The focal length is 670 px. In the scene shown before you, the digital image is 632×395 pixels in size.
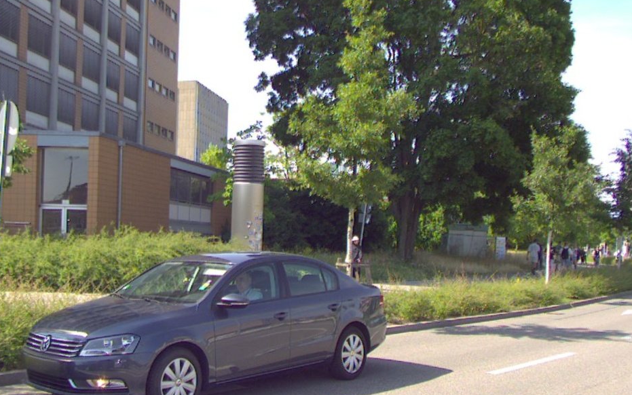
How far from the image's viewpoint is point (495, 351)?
10.8 meters

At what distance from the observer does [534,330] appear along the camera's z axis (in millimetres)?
14004

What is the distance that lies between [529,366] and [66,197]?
21.7 m

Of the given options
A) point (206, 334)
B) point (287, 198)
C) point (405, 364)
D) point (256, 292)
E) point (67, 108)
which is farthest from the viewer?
point (67, 108)

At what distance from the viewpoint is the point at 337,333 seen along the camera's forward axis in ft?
25.3

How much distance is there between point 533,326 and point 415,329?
283cm

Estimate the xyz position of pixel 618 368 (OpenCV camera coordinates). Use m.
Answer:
(3.86, 2.17, 9.52)

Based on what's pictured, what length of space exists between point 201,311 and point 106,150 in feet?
64.4

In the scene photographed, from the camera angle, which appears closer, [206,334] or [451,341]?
[206,334]

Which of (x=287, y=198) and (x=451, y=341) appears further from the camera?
(x=287, y=198)

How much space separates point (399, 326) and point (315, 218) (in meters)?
32.6

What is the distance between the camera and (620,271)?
1134 inches

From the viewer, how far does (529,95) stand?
33.5 metres

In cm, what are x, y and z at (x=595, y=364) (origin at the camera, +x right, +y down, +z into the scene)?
(378, 223, 1003)

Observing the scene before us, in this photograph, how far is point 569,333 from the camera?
1364 cm

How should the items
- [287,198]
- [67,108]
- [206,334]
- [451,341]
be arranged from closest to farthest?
[206,334] < [451,341] < [287,198] < [67,108]

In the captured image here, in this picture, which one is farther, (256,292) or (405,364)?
(405,364)

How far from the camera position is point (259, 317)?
22.0 feet

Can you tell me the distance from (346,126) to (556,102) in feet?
73.5

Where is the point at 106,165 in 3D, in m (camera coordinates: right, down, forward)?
(-7.83, -1.19, 24.53)

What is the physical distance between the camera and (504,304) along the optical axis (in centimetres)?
1750

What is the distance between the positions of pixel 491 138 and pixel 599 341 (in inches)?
732

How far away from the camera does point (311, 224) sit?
43.4 m
